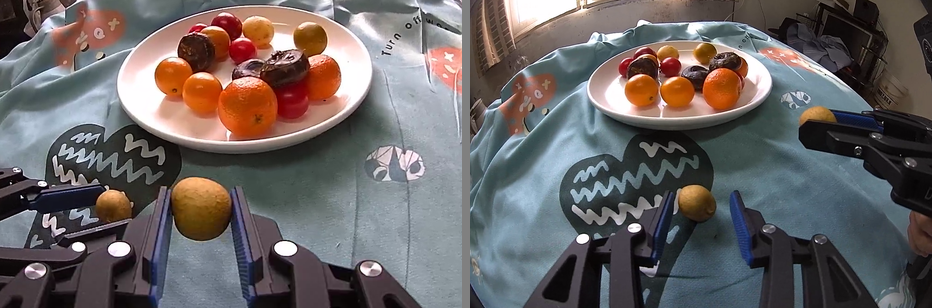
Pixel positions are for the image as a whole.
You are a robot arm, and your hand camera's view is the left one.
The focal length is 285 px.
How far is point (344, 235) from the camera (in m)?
0.149
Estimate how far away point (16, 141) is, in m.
0.282
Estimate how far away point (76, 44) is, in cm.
39.9
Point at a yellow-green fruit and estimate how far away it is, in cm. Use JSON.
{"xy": [201, 207], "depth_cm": 10.8}
